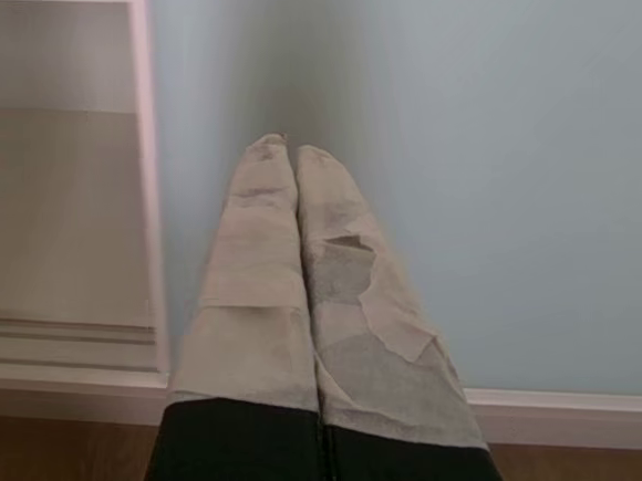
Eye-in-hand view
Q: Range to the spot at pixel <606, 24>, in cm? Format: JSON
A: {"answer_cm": 53.6}
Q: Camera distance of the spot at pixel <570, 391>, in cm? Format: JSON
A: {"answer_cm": 84.1}
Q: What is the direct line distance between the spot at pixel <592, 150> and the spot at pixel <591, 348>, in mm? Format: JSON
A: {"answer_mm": 261}
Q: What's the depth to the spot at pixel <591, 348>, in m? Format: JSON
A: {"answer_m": 0.788}
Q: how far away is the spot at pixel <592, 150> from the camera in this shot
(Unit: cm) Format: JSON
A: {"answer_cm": 61.4}
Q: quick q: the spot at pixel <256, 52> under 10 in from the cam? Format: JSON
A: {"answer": false}
